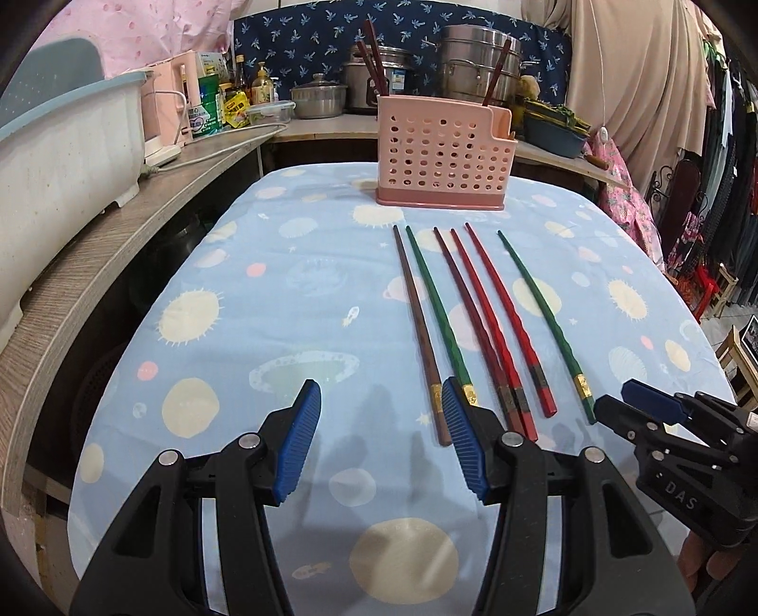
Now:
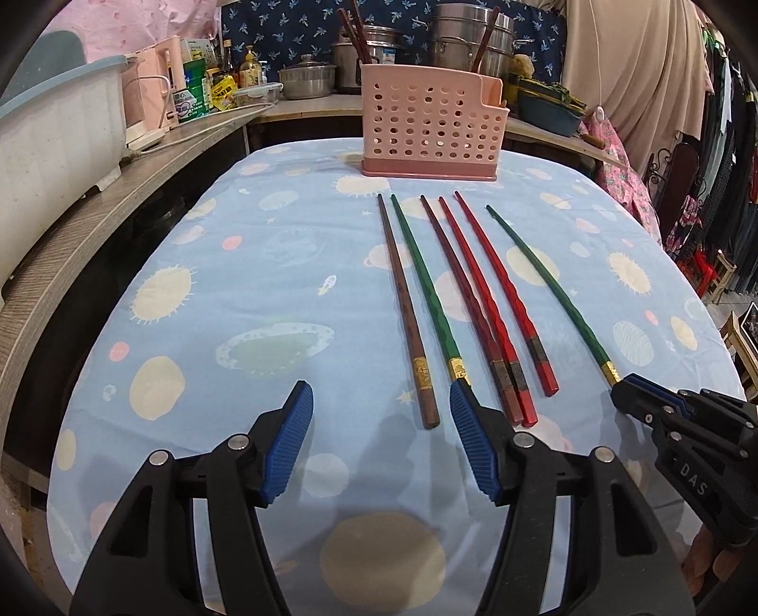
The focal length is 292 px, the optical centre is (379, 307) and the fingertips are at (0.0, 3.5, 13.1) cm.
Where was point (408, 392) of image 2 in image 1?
[426, 414]
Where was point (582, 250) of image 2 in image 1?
[583, 280]
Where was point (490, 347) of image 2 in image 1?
[497, 374]
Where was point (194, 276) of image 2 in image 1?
[221, 302]
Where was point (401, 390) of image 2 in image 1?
[420, 413]
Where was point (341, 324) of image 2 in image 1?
[365, 353]
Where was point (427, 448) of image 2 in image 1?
[442, 464]
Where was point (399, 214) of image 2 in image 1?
[414, 246]
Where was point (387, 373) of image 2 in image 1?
[407, 398]
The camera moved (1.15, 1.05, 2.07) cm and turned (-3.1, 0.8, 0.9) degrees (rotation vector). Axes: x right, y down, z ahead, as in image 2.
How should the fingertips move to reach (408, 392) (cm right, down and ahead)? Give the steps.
Same point in image 1: (426, 414)
Lens distortion: too large to triangulate
Depth by eye ≈ 15.0 cm
Right of the camera = (x - centre x) × depth / focal length = (408 - 379) × 15.0 / 292 = 1.5 cm
Down from the camera = (y - centre y) × depth / focal length = (392 - 307) × 15.0 / 292 = 4.4 cm
Offset = (right, down, depth) - fingertips = (1.5, 4.4, 15.0) - (0.0, 3.5, 13.1) = (1.5, 0.9, 1.9) cm
Between the fingers? no
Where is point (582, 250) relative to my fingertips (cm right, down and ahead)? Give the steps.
Same point in image 1: (583, 280)
Lens distortion: too large to triangulate
Depth by eye ≈ 24.7 cm
Right of the camera ≈ 21.1 cm
Down from the camera ≈ -5.9 cm
Offset = (right, down, depth) - fingertips = (21.1, -5.9, 24.7) - (0.0, 3.5, 13.1) = (21.1, -9.4, 11.6) cm
Between the fingers? no
